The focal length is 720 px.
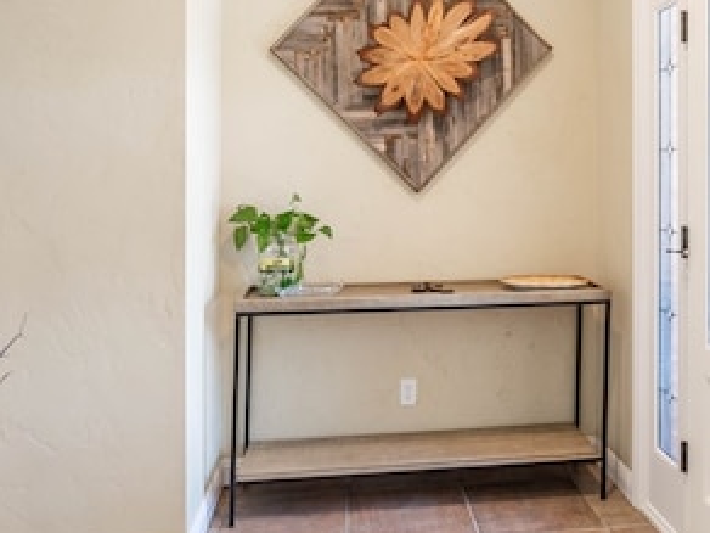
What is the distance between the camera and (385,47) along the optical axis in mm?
3066

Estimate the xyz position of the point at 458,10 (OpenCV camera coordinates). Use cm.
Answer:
(45, -111, 304)

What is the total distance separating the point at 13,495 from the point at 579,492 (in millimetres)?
2054

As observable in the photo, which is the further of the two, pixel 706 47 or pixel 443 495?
pixel 443 495

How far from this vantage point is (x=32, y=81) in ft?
8.11

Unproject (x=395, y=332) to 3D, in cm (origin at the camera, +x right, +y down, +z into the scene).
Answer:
(19, 28, 321)

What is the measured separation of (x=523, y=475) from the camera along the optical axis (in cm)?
318

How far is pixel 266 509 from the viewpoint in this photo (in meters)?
3.03

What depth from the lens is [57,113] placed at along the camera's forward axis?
8.14ft

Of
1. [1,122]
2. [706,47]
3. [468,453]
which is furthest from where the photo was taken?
[468,453]

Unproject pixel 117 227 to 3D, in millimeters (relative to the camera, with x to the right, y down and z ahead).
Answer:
(-750, -138, 2522)

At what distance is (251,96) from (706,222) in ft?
6.26

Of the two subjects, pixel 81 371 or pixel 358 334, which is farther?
pixel 358 334

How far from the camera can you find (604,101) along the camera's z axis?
9.86 feet

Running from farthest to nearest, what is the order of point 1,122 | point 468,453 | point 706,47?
point 468,453 → point 1,122 → point 706,47

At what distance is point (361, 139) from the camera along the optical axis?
10.3ft

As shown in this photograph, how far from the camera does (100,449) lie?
102 inches

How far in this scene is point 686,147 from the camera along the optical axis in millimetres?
2231

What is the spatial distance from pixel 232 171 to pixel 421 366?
1164mm

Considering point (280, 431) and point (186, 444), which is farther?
point (280, 431)

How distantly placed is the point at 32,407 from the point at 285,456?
36.7 inches

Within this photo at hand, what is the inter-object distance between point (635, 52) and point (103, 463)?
2.38 m

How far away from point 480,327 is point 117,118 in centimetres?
168
